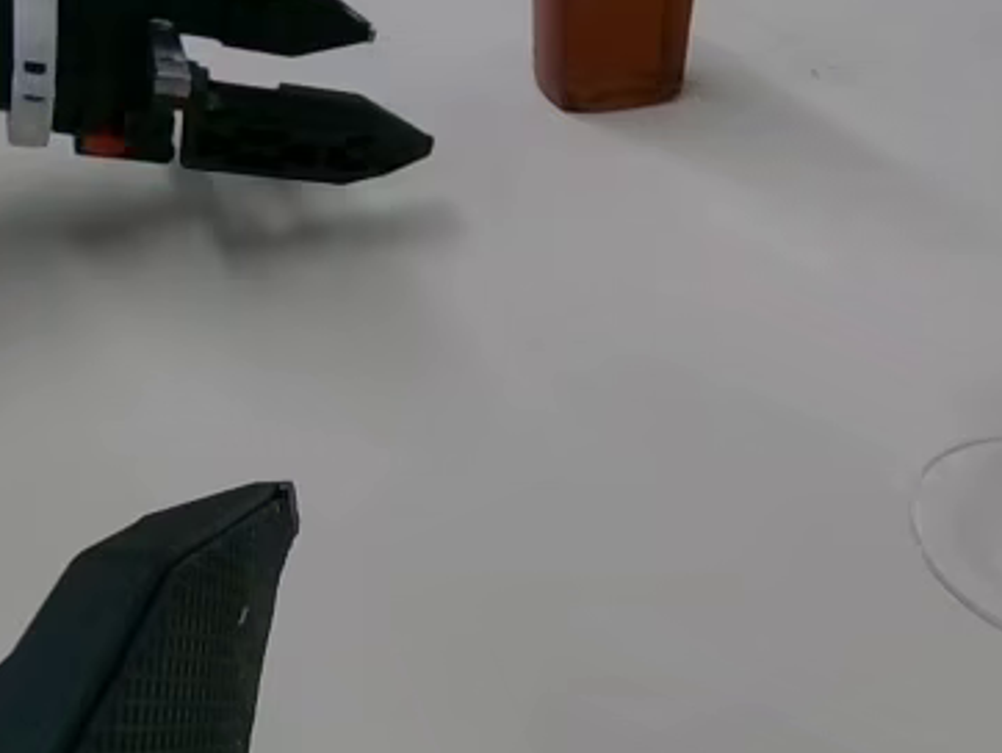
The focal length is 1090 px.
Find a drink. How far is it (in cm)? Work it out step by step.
Position in the image: (613, 4)
Edges: (535, 23), (687, 23)
Span in pixels = 687 - 535 = 152 px
Real span ≈ 6.0 cm
Depth = focal length * real span / span in pixels = 1090 * 6.0 / 152 = 43.0 cm
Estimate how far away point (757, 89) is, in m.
0.458
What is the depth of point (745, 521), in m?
0.261
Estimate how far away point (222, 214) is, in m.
0.370
